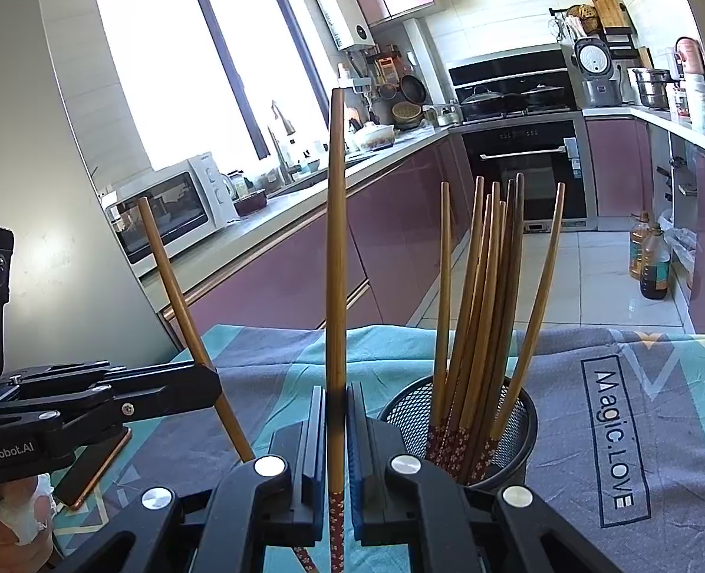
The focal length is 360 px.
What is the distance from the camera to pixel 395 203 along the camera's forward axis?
5.150 ft

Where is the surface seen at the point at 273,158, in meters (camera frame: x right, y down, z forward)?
(-0.368, -0.613, 1.620)

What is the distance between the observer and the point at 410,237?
167.1 centimetres

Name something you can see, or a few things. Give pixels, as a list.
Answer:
- mesh cup (513, 431)

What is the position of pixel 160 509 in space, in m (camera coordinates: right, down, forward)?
(-0.040, 0.046, 0.057)

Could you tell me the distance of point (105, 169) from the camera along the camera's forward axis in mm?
1008

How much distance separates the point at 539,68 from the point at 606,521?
2694 millimetres

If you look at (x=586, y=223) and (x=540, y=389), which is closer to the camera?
(x=540, y=389)

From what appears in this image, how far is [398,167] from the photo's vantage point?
1.610m

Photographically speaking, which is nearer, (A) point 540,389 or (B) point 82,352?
(A) point 540,389

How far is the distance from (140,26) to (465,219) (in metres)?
2.245

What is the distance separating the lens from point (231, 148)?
1.660 m

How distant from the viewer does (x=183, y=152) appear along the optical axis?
1421mm

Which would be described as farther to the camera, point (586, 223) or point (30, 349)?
point (586, 223)

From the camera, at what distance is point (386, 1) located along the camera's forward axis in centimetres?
205.7

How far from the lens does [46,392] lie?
0.122 metres

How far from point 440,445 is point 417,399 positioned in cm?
3.3

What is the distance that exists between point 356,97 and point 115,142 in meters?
1.670
